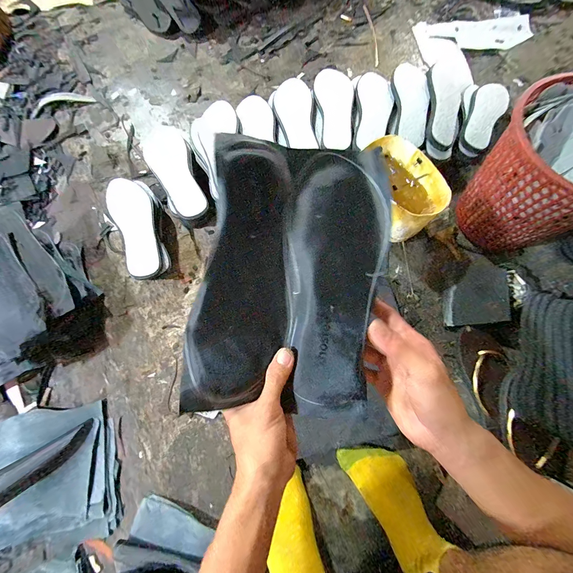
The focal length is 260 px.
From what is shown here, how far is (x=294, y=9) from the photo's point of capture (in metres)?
0.825

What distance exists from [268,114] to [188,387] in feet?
2.118

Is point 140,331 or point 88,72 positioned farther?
point 88,72

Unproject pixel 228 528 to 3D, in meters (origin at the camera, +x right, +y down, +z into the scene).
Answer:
(-0.051, 0.215, 0.234)

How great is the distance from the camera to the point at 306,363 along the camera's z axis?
0.888ft

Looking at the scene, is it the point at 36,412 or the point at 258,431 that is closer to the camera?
the point at 258,431

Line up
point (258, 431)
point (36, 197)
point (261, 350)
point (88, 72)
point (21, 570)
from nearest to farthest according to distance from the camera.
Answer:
point (258, 431) < point (261, 350) < point (21, 570) < point (36, 197) < point (88, 72)

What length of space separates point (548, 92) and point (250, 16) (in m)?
0.840

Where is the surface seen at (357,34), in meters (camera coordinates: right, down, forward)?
(0.218, -0.775, 0.809)

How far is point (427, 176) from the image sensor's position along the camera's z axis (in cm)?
55.2

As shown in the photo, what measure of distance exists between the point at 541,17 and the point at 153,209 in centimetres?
128.5

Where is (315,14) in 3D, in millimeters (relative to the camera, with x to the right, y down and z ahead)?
(93, -860, 832)

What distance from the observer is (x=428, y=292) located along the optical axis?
0.586 meters

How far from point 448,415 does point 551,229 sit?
484mm

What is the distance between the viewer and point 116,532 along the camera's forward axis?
500 millimetres

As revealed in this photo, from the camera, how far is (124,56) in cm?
79.3

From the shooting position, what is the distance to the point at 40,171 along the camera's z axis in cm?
70.5

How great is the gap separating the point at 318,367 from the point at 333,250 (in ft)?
0.400

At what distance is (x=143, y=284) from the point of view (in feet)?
1.986

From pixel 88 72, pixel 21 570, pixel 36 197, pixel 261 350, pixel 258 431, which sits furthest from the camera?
pixel 88 72

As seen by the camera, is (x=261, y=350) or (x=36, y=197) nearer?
(x=261, y=350)

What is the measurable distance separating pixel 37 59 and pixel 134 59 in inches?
11.64

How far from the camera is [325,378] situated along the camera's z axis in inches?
10.50
